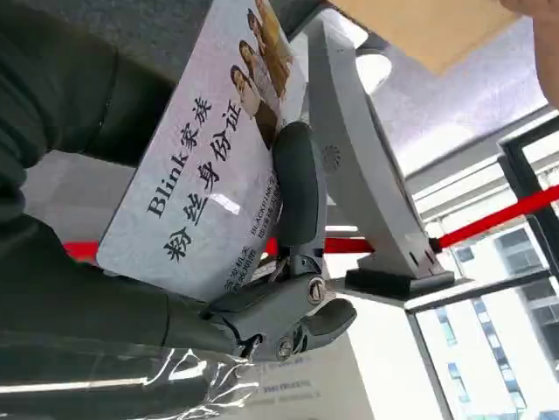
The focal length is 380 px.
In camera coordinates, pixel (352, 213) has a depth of 124 centimeters.
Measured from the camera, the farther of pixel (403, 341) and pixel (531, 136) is pixel (403, 341).
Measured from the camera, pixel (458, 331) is 364 centimeters away.
